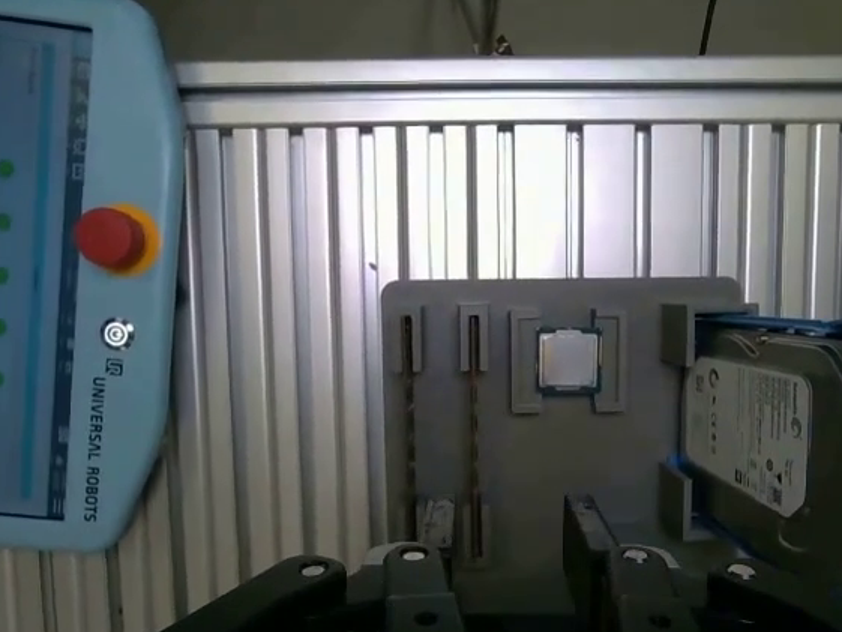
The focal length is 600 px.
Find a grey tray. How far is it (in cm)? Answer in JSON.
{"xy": [436, 319], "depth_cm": 33.6}
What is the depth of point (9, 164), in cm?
30.7
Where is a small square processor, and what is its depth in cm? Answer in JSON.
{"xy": [563, 359], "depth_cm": 33.0}
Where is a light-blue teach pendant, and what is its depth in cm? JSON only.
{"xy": [63, 282], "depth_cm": 31.2}
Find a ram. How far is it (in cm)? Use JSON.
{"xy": [473, 431], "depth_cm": 33.9}
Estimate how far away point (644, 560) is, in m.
0.111
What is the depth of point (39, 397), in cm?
31.8
